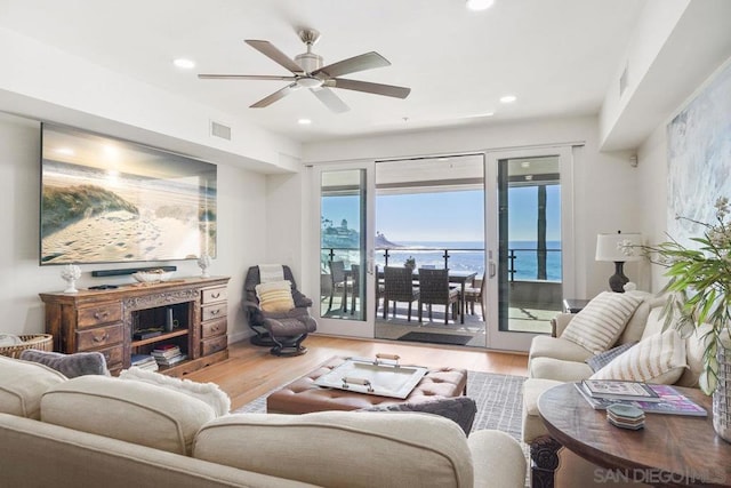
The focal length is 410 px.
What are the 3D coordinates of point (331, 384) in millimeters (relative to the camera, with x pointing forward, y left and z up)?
(2428, 198, -827)

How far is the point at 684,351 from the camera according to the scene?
1778 millimetres

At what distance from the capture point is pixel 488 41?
2816mm

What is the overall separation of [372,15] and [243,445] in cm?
245

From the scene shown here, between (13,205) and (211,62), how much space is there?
1858 millimetres

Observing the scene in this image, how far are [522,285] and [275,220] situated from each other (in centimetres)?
337

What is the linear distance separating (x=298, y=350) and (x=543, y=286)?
9.42ft

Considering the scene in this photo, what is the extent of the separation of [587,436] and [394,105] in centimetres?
350

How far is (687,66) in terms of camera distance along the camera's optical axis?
2252 mm

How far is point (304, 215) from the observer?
5711mm

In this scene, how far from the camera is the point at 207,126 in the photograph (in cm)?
413

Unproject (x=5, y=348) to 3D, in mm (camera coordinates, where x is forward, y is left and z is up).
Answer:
(2637, 2303, -664)

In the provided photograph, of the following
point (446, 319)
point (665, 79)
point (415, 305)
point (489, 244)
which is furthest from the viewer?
point (415, 305)

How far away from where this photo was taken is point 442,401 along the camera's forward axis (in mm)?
1170

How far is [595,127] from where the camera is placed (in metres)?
4.41

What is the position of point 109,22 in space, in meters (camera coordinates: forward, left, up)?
(2.56, 1.59, 1.37)

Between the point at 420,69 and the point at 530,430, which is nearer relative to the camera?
the point at 530,430

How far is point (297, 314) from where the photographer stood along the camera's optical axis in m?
4.87

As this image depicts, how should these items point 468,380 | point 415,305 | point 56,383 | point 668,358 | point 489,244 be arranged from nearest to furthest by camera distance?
point 56,383, point 668,358, point 468,380, point 489,244, point 415,305

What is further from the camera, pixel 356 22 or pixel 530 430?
pixel 356 22

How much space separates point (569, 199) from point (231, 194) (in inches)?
158

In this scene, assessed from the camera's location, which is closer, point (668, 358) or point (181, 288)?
point (668, 358)

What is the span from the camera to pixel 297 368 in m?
4.13
